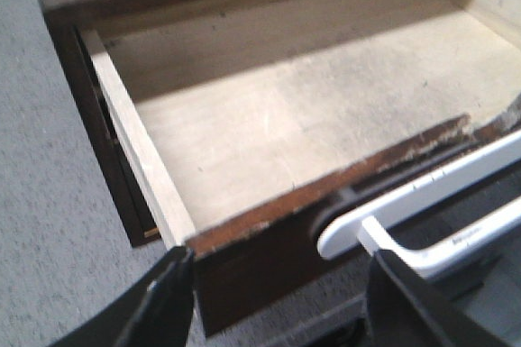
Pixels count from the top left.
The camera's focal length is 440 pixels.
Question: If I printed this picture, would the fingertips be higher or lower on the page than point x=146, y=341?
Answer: higher

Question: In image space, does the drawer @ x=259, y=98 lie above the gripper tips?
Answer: yes

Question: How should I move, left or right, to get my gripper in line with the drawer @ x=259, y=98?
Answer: left

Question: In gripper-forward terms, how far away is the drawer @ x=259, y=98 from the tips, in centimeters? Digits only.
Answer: 20.0

